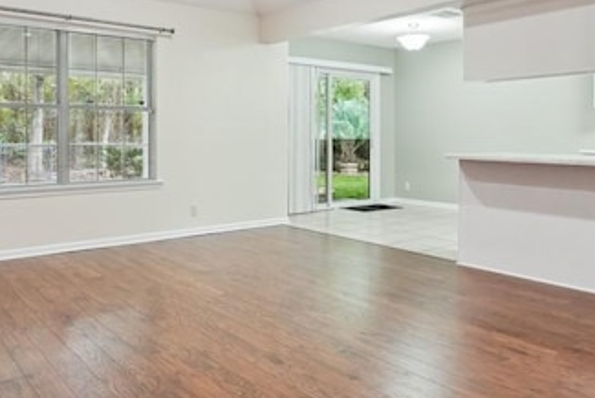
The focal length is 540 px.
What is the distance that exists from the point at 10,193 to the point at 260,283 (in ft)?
8.78

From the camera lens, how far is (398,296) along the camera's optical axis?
3994 millimetres

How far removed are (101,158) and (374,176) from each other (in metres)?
4.80

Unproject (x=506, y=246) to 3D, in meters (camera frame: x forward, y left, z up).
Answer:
(4.64, -1.79, -0.39)

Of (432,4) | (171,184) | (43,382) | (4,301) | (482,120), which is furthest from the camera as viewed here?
(482,120)

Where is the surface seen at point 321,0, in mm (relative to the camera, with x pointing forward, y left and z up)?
(5854, -268, 2230)

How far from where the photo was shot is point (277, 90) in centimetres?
709

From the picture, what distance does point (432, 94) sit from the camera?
8708 millimetres

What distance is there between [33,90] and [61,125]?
43 cm

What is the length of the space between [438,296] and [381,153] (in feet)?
18.0

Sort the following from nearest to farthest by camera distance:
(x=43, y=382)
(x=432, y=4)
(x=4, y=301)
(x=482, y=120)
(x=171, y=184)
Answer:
(x=43, y=382)
(x=4, y=301)
(x=432, y=4)
(x=171, y=184)
(x=482, y=120)

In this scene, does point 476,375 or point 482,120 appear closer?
point 476,375

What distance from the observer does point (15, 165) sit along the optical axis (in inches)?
209

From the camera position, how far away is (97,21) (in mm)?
5498

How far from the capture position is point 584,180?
161 inches

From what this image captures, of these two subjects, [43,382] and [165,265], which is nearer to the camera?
[43,382]

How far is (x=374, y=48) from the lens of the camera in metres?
9.00

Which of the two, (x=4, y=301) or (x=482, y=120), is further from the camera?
(x=482, y=120)

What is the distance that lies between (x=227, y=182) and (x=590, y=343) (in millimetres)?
4525

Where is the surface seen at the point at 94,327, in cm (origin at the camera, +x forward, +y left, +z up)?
(338, 123, -76)

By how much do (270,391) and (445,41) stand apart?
7174 millimetres

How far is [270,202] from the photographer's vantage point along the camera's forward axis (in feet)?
23.5

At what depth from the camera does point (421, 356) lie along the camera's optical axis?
9.56 ft
